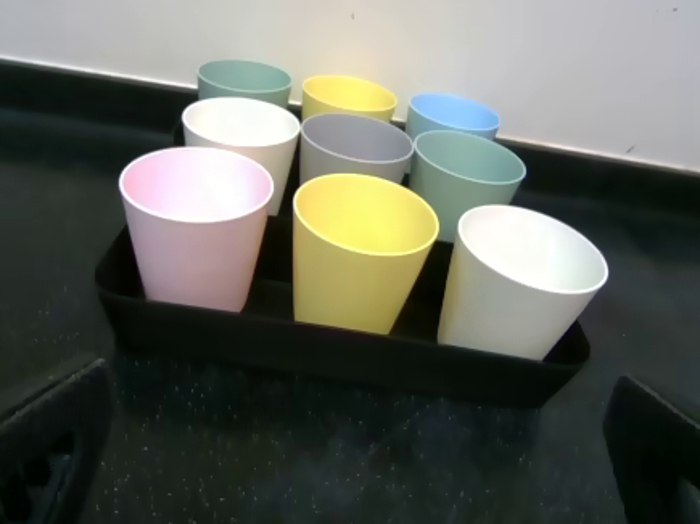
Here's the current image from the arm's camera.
Find the tray and give the pixel.
=> x=312, y=354
Is there a pink cup in this image?
=> yes
Is there a white cup in this image?
=> yes
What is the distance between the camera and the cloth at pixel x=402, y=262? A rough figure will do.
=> no cloth in this image
